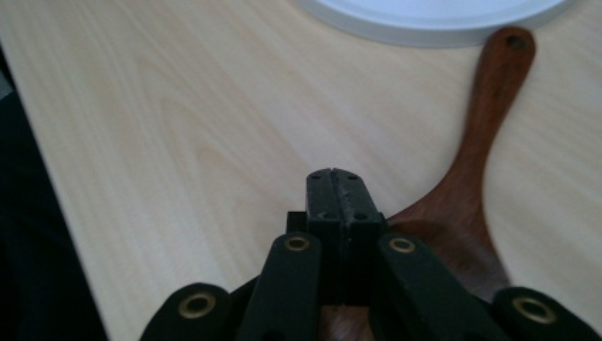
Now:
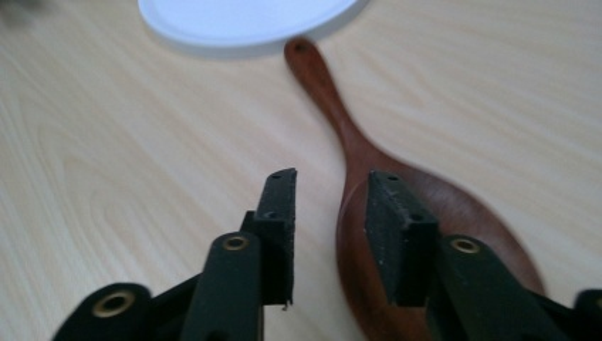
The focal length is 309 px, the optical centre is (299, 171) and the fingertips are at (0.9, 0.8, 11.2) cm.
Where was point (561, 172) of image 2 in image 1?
out of view
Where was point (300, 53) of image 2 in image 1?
[509, 48]
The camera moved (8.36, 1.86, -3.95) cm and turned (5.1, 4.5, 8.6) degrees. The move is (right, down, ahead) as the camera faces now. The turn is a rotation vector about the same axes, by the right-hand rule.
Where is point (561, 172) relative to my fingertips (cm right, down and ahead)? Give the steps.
Same point in image 1: out of view, so can't triangulate
Depth by eye ~ 15.3 cm
Right of the camera = (x - centre x) * depth / focal length = (561 - 299) * 15.3 / 309 = 13.0 cm
Down from the camera = (y - centre y) * depth / focal length = (172 - 171) * 15.3 / 309 = 0.0 cm
Offset = (right, down, depth) - fingertips = (13.0, 0.0, 15.3) - (0.9, 0.8, 11.2) = (12.1, -0.8, 4.1) cm
Would closing now pinch that exact spot? no
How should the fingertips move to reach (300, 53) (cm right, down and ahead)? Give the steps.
Same point in image 1: (509, 48)
Lens distortion: small
Without the rotation = (509, 48) rotated by (-5.1, -4.5, -8.6) degrees = (452, 58)
Shift in x = 452 - 300 = 152 px
Pixels from centre = 452 - 299 = 153 px
Depth = (focal length * move right - pixels from centre * move ahead) / shift = (309 * 8.36 - 153 * (-3.95)) / 152 = (2583.24 - (-604.35)) / 152 = 3187.59 / 152 = 21.0 cm
Right of the camera = (x - centre x) * depth / focal length = (300 - 299) * 21.0 / 309 = 0.1 cm
Down from the camera = (y - centre y) * depth / focal length = (53 - 171) * 21.0 / 309 = -8.0 cm
Offset = (right, down, depth) - fingertips = (0.1, -8.0, 21.0) - (0.9, 0.8, 11.2) = (-0.8, -8.8, 9.8) cm
Would closing now pinch that exact spot? no
